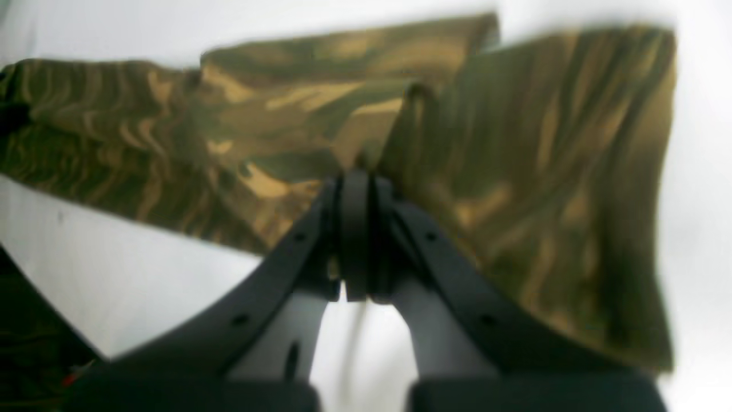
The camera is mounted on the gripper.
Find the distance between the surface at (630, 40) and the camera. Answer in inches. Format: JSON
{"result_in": 6.3}
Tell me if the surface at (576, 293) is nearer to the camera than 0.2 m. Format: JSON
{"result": true}
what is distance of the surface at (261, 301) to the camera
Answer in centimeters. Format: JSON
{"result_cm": 6.2}
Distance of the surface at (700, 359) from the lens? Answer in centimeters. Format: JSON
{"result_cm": 15.1}
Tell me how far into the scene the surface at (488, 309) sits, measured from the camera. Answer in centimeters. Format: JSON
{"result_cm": 6.1}
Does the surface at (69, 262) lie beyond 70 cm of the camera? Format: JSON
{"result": false}
